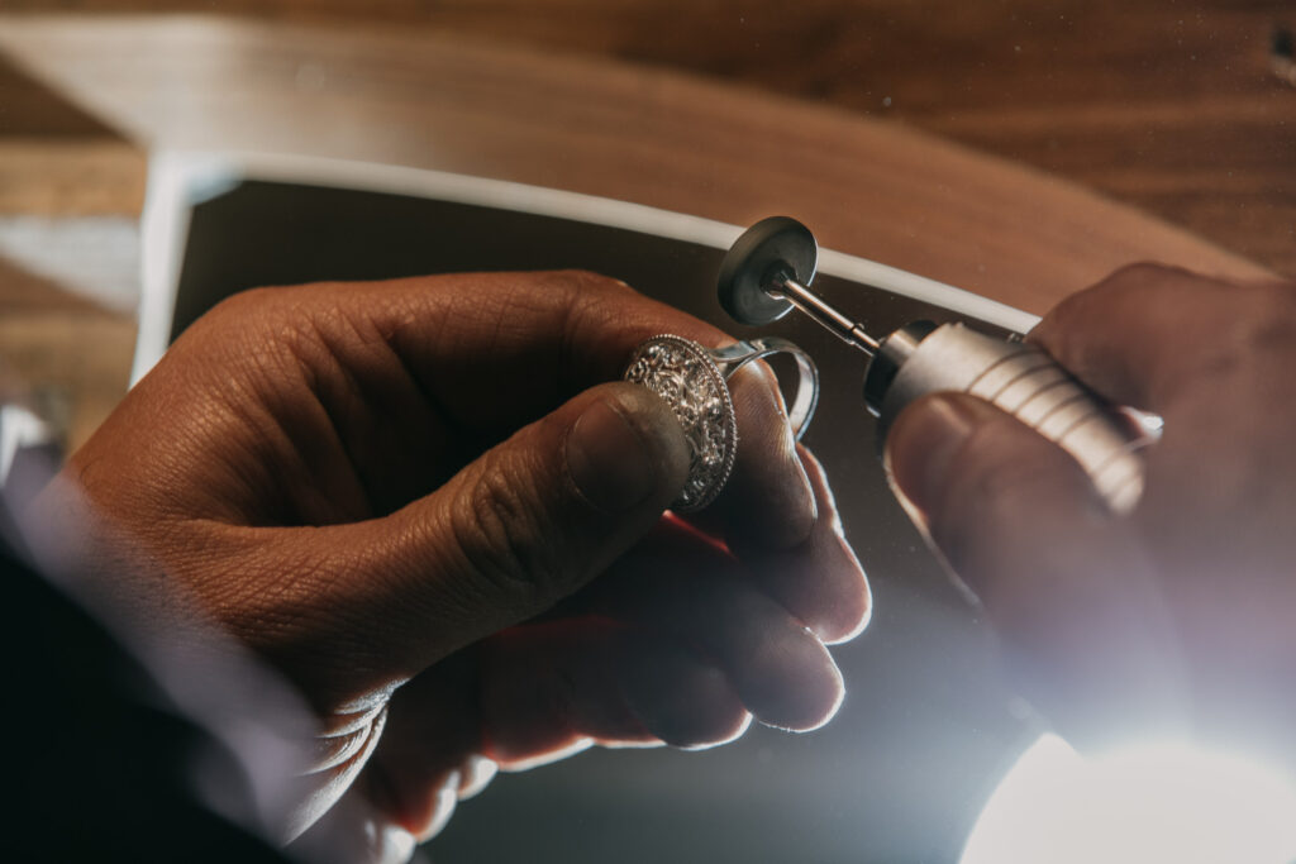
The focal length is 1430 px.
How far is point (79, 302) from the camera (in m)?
0.311
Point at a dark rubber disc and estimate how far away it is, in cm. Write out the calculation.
Pixel: (762, 266)
Opposite edges: (730, 316), (799, 222)
Apparent span = √((799 - 730)² + (316 - 222)²) = 117 px
Physical span ≈ 1.9 cm
Distance from the camera = focal length · physical span / apparent span = 1430 · 1.9 / 117 = 23.2 cm
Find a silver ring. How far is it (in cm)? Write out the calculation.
Pixel: (714, 401)
Opposite edges: (670, 505), (785, 339)
Apparent span = √((785 - 670)² + (505 - 339)²) = 202 px
Physical span ≈ 3.4 cm
Distance from the camera = focal length · physical span / apparent span = 1430 · 3.4 / 202 = 24.1 cm
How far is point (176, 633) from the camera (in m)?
0.238
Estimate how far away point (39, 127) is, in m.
0.314
